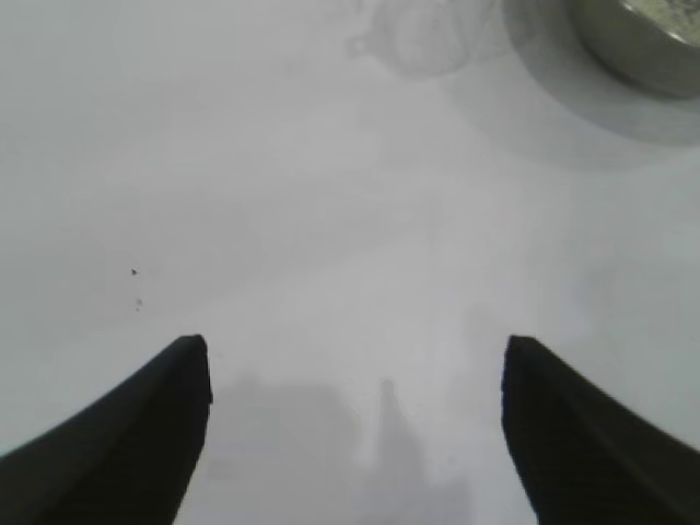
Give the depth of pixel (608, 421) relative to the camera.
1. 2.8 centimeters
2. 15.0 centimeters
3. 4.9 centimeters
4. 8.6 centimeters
4
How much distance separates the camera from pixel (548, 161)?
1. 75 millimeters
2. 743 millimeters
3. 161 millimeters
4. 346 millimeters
4
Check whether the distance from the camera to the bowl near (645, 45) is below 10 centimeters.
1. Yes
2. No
2
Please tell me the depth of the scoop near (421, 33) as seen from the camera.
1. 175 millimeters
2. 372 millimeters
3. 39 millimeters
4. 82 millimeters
2
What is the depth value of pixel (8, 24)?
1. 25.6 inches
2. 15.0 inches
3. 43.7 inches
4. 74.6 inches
2
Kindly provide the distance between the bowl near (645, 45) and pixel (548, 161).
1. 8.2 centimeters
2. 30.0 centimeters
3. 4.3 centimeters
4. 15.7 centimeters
1
